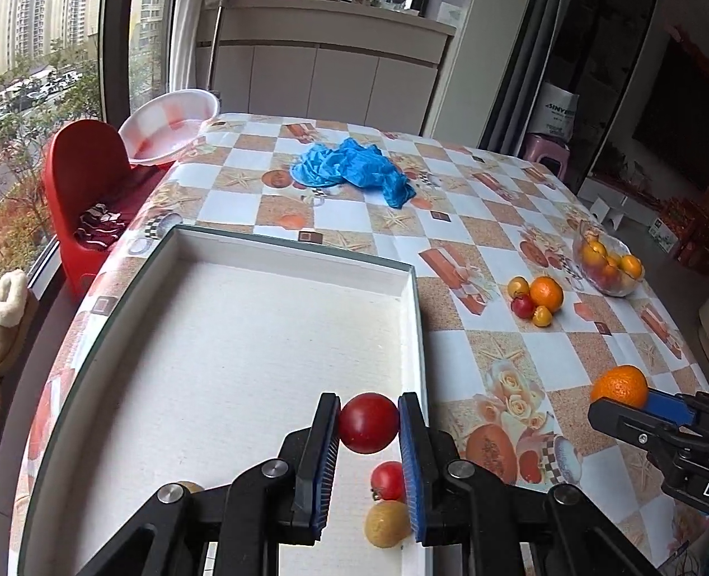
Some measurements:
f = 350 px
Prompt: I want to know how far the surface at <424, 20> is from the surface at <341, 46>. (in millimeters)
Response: Approx. 395 mm

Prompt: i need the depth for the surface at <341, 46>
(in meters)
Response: Approx. 1.284 m

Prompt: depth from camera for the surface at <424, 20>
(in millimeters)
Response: Approx. 1195 mm

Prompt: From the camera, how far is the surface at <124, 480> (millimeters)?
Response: Approx. 143 mm

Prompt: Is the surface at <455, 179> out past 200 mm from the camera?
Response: Yep

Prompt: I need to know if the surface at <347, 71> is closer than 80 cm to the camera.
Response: Nope

